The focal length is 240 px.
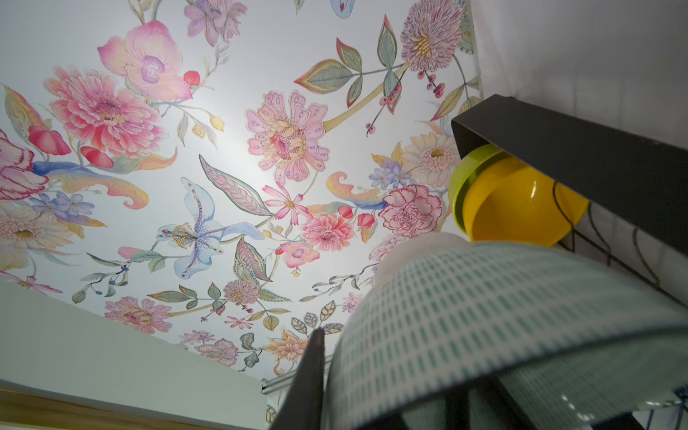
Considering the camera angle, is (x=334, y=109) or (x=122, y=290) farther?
(x=122, y=290)

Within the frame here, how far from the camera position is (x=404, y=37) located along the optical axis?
337mm

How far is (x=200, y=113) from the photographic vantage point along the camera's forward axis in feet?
1.188

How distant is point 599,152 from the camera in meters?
0.147

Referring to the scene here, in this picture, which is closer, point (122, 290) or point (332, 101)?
point (332, 101)

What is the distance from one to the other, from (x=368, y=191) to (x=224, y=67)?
1.020ft

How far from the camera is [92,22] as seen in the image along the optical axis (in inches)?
11.20

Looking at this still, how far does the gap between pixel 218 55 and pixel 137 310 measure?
2.067 feet

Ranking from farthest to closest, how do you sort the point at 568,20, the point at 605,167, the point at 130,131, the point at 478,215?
the point at 130,131 > the point at 478,215 > the point at 568,20 > the point at 605,167

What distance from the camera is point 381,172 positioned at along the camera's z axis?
18.34 inches

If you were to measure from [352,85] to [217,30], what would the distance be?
0.624 feet

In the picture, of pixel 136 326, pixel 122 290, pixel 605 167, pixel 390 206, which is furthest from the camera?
pixel 136 326

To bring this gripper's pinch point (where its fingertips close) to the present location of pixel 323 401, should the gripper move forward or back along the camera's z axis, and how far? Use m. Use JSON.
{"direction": "back", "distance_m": 0.023}

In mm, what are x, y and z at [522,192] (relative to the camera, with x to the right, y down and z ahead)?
(204, -12, 262)

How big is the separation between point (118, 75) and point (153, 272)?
39.3cm

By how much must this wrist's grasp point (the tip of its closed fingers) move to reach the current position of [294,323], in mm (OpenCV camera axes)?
(-123, 292, 646)

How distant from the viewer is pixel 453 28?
0.331 meters

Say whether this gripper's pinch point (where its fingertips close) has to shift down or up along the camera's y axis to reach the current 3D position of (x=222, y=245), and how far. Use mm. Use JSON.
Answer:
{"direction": "down", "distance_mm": 32}

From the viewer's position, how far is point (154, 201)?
43.9 centimetres

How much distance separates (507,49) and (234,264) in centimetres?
59.2

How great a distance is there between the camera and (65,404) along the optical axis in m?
1.158

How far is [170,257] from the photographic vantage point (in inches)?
20.59

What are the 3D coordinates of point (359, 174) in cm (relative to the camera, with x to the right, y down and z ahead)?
(4.8, -5.5, 46.4)

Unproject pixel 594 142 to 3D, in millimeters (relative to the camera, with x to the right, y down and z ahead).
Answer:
(166, -37, 154)

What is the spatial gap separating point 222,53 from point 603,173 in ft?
1.300

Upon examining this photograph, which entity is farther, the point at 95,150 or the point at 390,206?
the point at 390,206

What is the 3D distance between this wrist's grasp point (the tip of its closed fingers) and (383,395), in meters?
0.046
